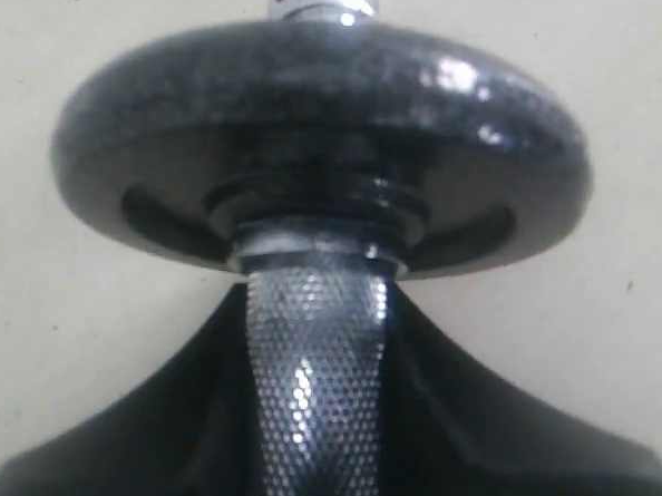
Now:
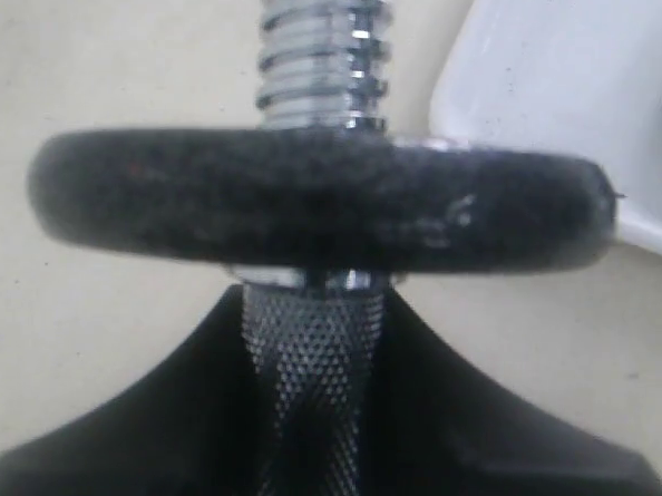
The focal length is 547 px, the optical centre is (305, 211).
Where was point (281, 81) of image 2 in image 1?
moved
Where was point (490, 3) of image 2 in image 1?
out of view
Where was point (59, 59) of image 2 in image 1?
out of view
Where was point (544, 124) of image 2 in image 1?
out of view
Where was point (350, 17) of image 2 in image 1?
moved
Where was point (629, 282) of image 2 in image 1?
out of view
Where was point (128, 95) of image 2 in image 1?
out of view
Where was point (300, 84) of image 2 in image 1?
moved
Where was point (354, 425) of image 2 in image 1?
moved
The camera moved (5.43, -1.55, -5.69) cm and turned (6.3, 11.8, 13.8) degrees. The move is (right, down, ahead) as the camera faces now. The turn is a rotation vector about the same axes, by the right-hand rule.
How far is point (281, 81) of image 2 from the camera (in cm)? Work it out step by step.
In image 1: it moved, so can't triangulate
Depth: about 8.9 cm
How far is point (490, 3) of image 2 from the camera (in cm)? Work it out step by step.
In image 1: out of view, so can't triangulate
Depth: about 23.9 cm
